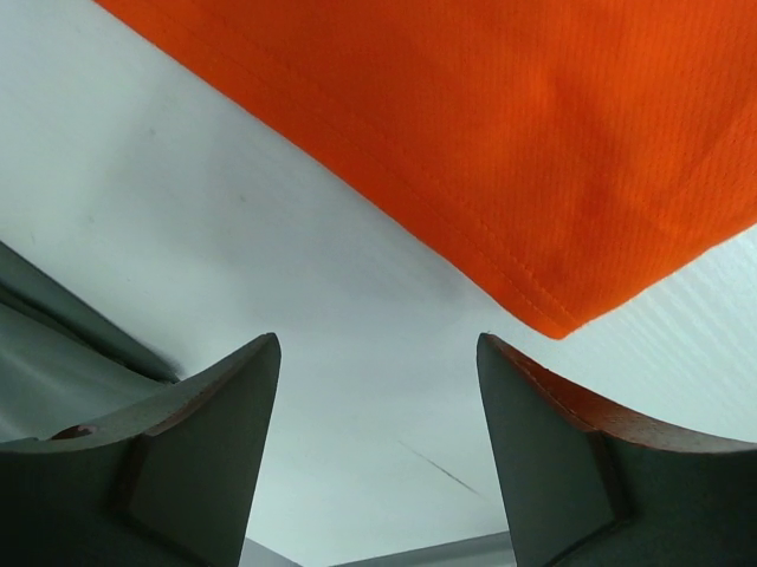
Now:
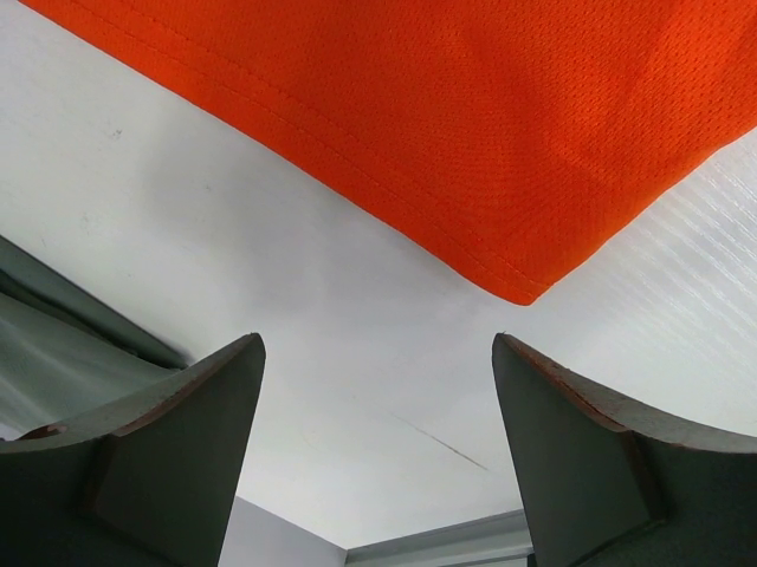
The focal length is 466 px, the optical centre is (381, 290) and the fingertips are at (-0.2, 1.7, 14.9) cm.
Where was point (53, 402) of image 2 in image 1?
[26, 415]
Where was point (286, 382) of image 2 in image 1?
[285, 398]
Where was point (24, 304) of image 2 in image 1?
[8, 307]
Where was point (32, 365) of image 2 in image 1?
[12, 376]
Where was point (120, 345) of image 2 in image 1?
[107, 354]
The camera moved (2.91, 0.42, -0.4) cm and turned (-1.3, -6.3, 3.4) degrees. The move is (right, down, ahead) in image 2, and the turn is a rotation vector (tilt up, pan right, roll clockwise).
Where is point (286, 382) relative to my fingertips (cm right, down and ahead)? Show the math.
Same point in image 1: (285, 398)
Lens distortion: small
Corrected for the turn = (285, 398) rotated by (1.3, 6.3, -3.4) degrees = (344, 389)
Disparity in x = 344 - 286 = 58 px
Pixels from centre = 344 - 381 = -37 px
Depth = (focal length * move right - pixels from centre * move ahead) / disparity = (466 * 2.91 - (-37) * (-0.4)) / 58 = (1356.06 - 14.8) / 58 = 1341.26 / 58 = 23.1 cm
Right of the camera = (x - centre x) * depth / focal length = (286 - 381) * 23.1 / 466 = -4.7 cm
Down from the camera = (y - centre y) * depth / focal length = (382 - 290) * 23.1 / 466 = 4.6 cm
From the fingertips = (right, down, depth) - fingertips = (-4.7, 4.6, 23.1) - (-0.2, 1.7, 14.9) = (-4.5, 2.9, 8.2) cm
Is that point where the fingertips would close? no
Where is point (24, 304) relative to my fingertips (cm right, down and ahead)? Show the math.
Same point in image 1: (8, 307)
Lens distortion: small
Corrected for the turn = (8, 307) rotated by (1.3, 6.3, -3.4) degrees = (87, 314)
Disparity in x = 87 - 24 = 63 px
Pixels from centre = 87 - 381 = -294 px
Depth = (focal length * move right - pixels from centre * move ahead) / disparity = (466 * 2.91 - (-294) * (-0.4)) / 63 = (1356.06 - 117.6) / 63 = 1238.46 / 63 = 19.7 cm
Right of the camera ≈ -15.3 cm
Down from the camera ≈ 0.6 cm
From the fingertips = (right, down, depth) - fingertips = (-15.3, 0.6, 19.7) - (-0.2, 1.7, 14.9) = (-15.1, -1.1, 4.8) cm
Is that point where the fingertips would close? no
